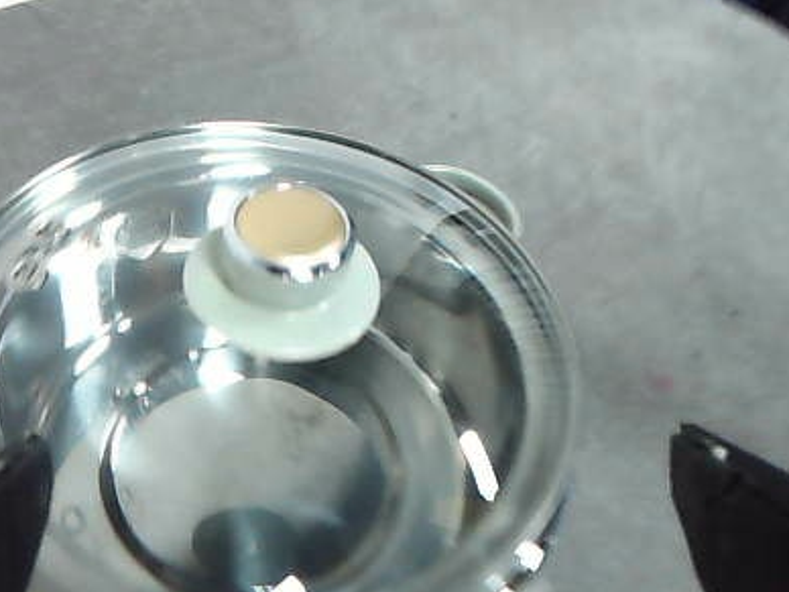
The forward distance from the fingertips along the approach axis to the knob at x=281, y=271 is 172 millimeters.
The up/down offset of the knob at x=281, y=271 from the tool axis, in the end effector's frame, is 35 millimeters down.
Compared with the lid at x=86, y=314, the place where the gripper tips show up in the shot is lower.
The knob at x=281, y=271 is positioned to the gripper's left.
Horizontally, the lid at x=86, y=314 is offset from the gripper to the left.
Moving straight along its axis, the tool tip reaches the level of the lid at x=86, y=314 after 244 millimeters.
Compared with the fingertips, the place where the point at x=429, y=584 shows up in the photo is lower.
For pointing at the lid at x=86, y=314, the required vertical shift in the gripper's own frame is down.
